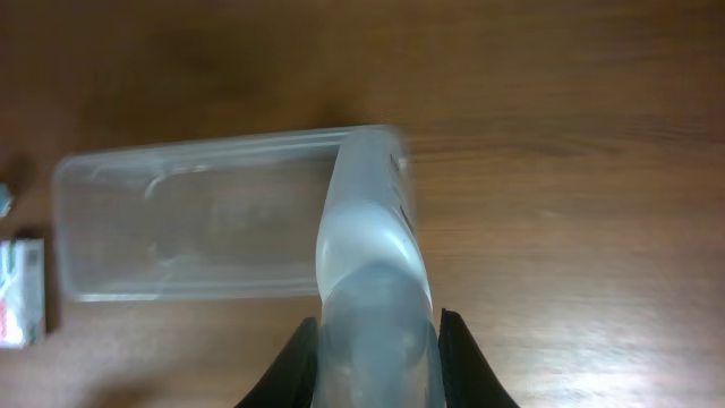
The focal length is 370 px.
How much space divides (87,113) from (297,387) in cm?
50.2

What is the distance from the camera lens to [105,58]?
0.432 m

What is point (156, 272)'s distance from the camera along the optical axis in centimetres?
42.8

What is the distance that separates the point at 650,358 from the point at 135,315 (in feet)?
1.833

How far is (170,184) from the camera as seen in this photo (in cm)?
42.3

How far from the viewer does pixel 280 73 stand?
0.403m

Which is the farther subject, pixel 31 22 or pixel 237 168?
pixel 31 22

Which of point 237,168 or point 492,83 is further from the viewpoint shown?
point 237,168

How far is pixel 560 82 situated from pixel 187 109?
0.401m

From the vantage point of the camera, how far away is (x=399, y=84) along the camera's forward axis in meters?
0.385

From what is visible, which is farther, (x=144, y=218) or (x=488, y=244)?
(x=144, y=218)

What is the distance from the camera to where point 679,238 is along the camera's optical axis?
352mm

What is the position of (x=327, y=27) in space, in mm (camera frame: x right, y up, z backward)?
(-34, 188, -394)

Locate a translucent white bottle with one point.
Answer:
(372,227)

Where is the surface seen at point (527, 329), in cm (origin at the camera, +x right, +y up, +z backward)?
(17.2, -12.9, -37.3)

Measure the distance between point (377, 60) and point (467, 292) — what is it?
0.260 metres

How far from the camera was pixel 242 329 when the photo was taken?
0.416 metres

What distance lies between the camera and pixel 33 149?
0.447 meters
